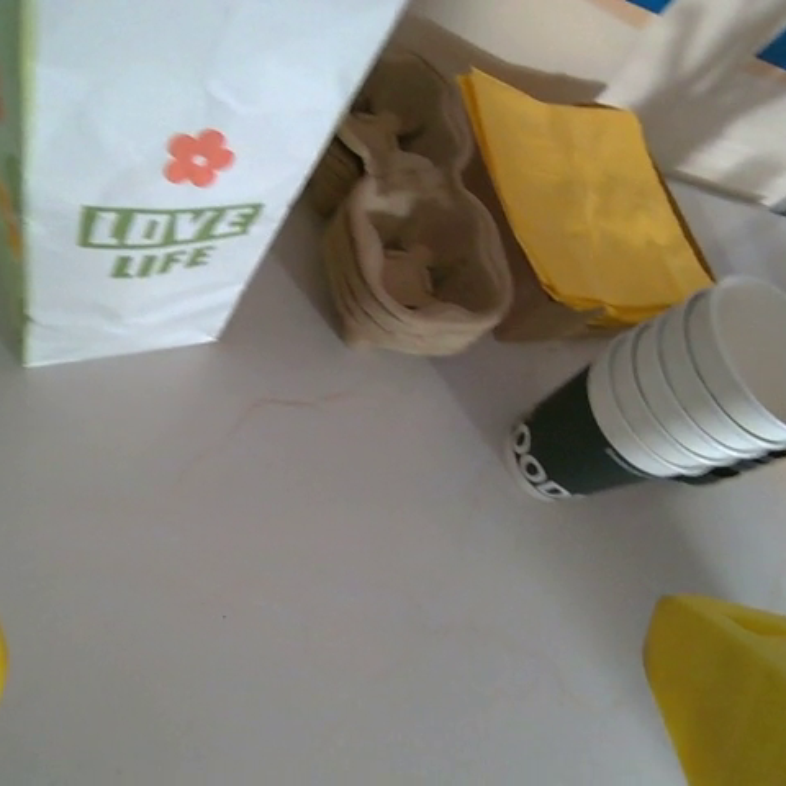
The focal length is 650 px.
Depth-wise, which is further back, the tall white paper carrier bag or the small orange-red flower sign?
the small orange-red flower sign

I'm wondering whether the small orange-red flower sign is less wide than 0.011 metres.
no

